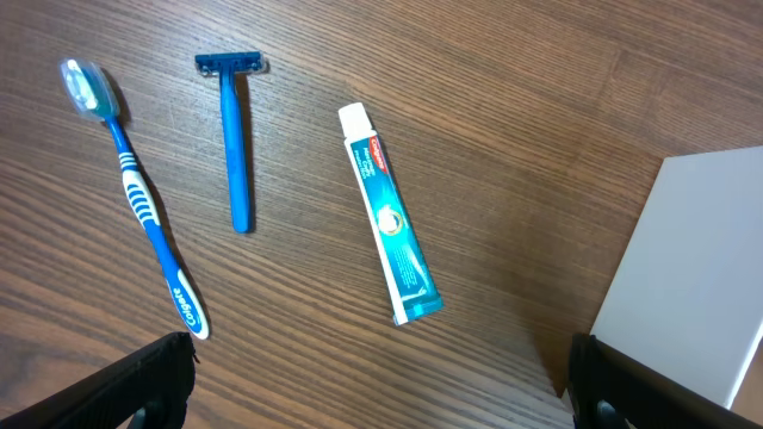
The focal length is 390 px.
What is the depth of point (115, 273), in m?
0.252
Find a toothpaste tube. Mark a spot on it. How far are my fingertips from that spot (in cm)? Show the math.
Where the fingertips would meet: at (378, 352), depth ≈ 9.5 cm
Toothpaste tube: at (417, 302), depth ≈ 25.5 cm
Forward = object depth - fingertip depth = 25.5 - 9.5 = 16.0 cm
Right of the fingertips ≈ 2.4 cm
Down from the fingertips ≈ 2.3 cm
Straight-line distance = √(forward² + right² + down²) = √(16.0² + 2.4² + 2.3²) = 16.3 cm
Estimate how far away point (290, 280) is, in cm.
25.7
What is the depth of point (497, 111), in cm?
25.7
